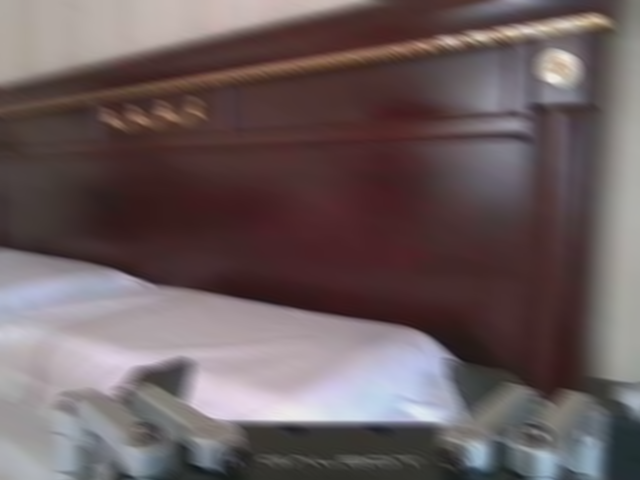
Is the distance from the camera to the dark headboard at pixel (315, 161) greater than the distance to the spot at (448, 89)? yes
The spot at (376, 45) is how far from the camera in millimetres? 941
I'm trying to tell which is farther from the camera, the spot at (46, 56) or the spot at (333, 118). spot at (46, 56)
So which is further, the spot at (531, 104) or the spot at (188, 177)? spot at (188, 177)
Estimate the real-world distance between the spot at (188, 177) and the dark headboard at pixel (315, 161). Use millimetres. 353
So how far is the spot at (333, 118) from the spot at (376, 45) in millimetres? 148
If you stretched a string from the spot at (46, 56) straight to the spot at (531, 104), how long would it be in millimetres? 1452
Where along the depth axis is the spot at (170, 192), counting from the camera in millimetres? 1311
